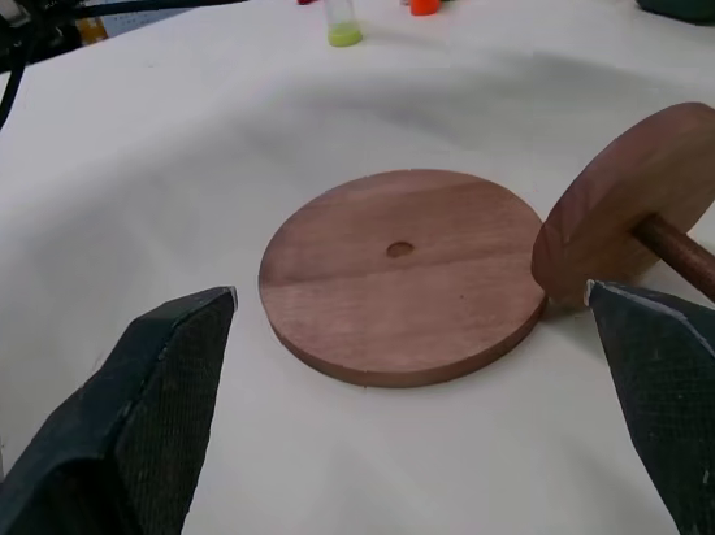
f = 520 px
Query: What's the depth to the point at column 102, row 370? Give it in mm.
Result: The point at column 102, row 370 sits about 67 mm away.
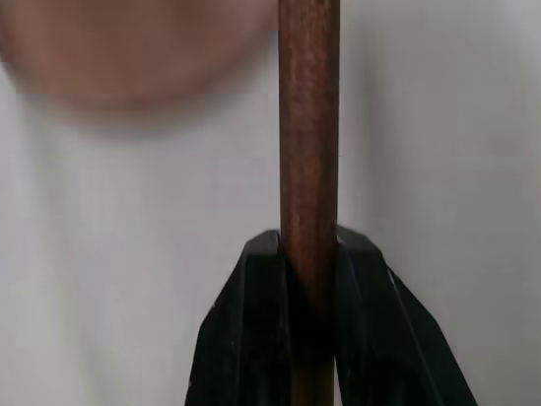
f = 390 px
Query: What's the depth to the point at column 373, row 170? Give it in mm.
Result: The point at column 373, row 170 sits about 158 mm away.
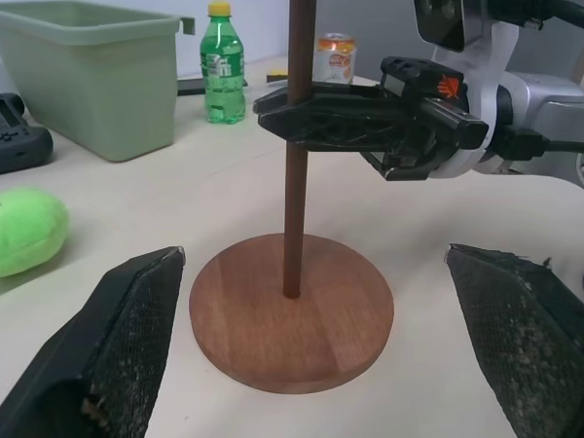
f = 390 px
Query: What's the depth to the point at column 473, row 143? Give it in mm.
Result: The point at column 473, row 143 sits about 174 mm away.
